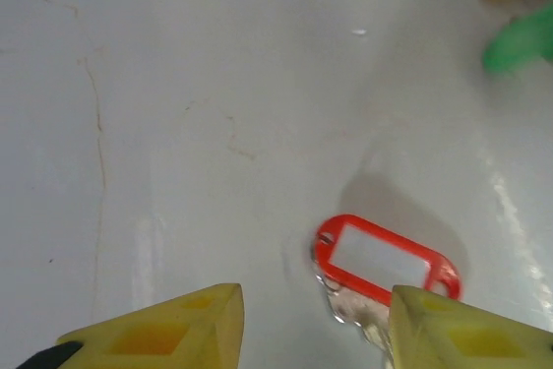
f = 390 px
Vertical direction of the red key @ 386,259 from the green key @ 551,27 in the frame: down
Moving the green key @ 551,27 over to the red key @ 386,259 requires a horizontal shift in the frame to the left.
